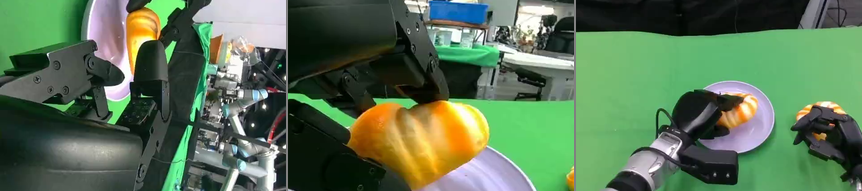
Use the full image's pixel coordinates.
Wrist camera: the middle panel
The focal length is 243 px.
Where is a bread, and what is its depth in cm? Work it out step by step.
Position in the image: (418, 141)
Opposite edges: (416, 105), (421, 188)
Apparent span = √((421 − 416)² + (188 − 105)²) = 83 px
True span ≈ 4.8 cm
Distance from the camera = focal length × true span / apparent span = 243 × 4.8 / 83 = 14.1 cm
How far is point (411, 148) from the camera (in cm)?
13.1
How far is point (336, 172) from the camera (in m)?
0.10
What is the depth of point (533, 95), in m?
3.37
